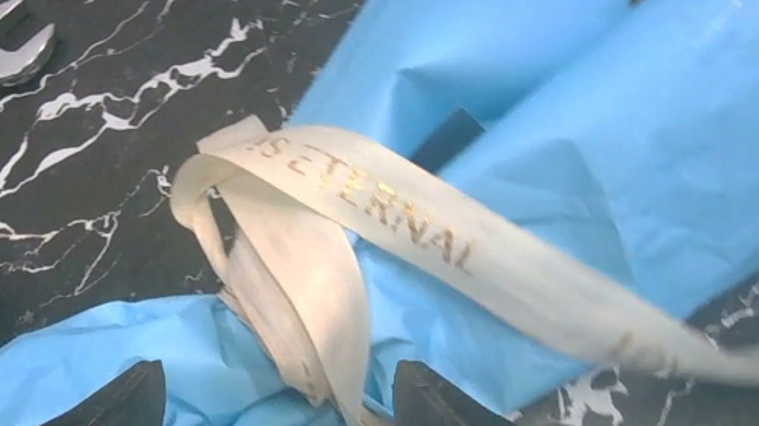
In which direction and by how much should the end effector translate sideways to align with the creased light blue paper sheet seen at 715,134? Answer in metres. About 0.113 metres right, I think.
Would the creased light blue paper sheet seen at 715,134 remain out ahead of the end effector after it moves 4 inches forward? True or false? False.
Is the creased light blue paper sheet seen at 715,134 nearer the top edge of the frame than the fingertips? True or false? True.
